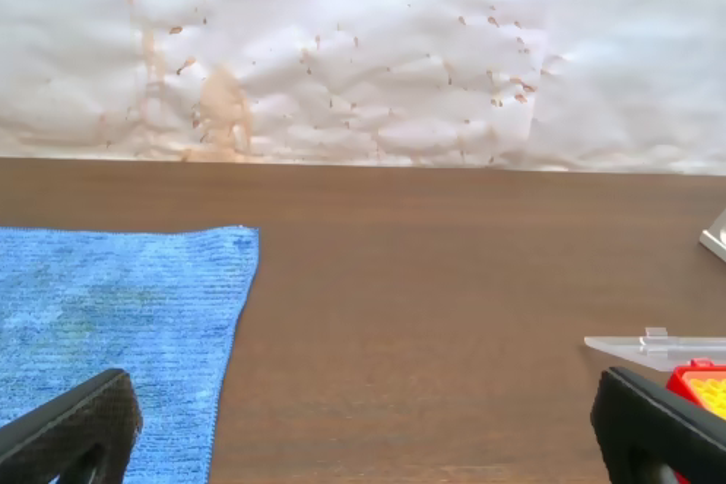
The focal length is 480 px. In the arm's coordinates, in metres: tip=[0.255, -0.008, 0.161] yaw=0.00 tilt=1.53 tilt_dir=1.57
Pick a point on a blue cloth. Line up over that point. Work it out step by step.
Blue cloth: pixel (34, 307)
Going straight down, the gripper lands: below the picture
Gap right in the picture: about -0.245 m
Gap up in the picture: about 0.194 m
Picture right, in the arm's axes = (cos(yaw), sin(yaw)) = (cos(0.00), sin(0.00)) = (1.000, 0.000)
Picture up, in the arm's axes = (-sin(yaw), cos(yaw)) = (0.000, 1.000)
Move = gap right * picture right + gap up * picture up = -0.245 * (1.000, 0.000) + 0.194 * (0.000, 1.000) = (-0.245, 0.194) m
New position = tip + move = (0.255, -0.008) + (-0.245, 0.194) = (0.010, 0.186) m
Length of the move = sqrt((-0.245)^2 + 0.194^2) = 0.313 m
Lined up before the move (within 0.02 m)? 0.313 >= 0.02, so no
